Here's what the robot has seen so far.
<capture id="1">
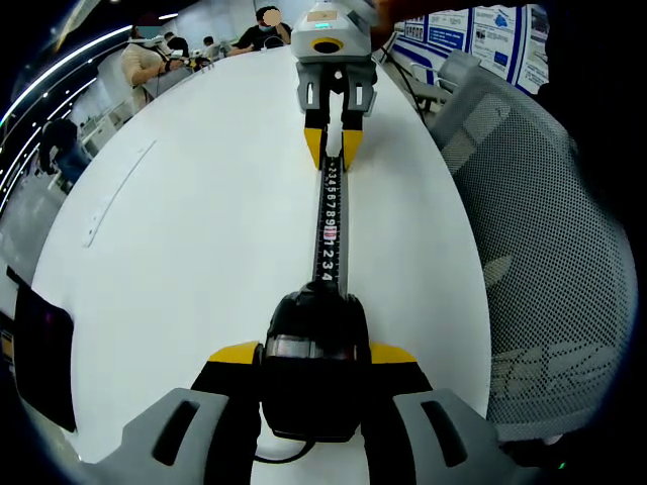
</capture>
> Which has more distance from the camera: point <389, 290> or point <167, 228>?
point <167, 228>
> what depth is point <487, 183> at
19.9cm
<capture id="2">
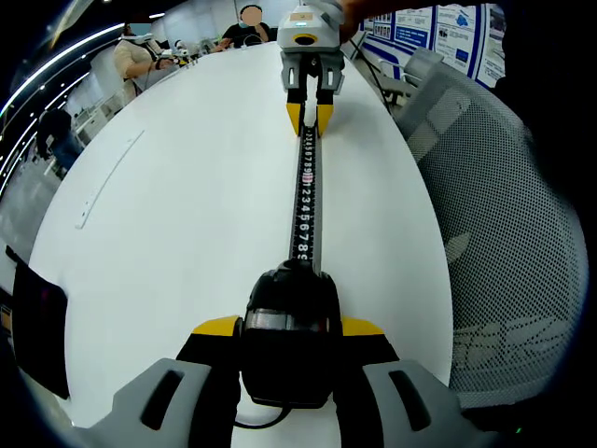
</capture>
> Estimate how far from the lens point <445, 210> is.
20.3cm
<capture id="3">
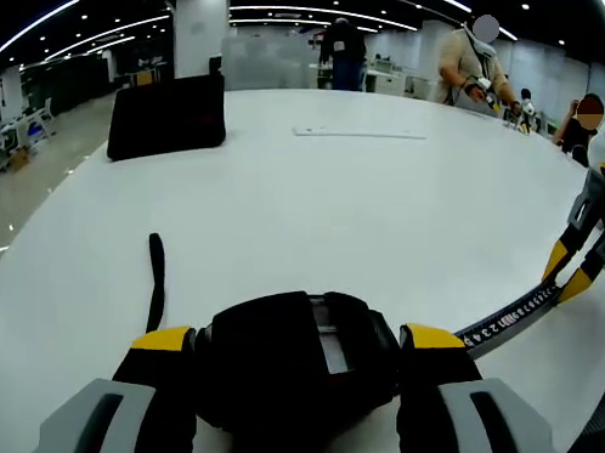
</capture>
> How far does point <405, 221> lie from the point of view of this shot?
27.5cm
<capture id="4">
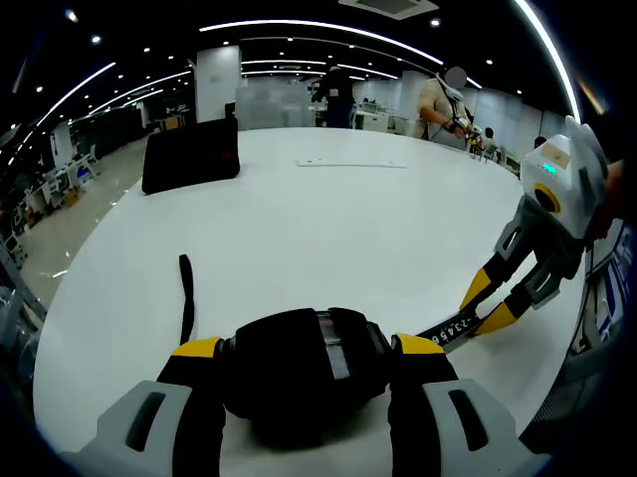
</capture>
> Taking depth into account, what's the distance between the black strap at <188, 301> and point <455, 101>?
179.7cm
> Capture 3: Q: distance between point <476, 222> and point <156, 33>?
599.1cm
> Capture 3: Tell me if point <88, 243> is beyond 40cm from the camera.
no
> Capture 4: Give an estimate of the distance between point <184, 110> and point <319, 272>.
526.2cm
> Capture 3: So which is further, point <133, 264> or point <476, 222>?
point <476, 222>
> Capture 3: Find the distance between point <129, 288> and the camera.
17.6cm
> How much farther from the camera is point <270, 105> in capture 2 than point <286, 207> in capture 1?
11.5cm
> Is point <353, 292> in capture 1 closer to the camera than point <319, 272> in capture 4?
yes
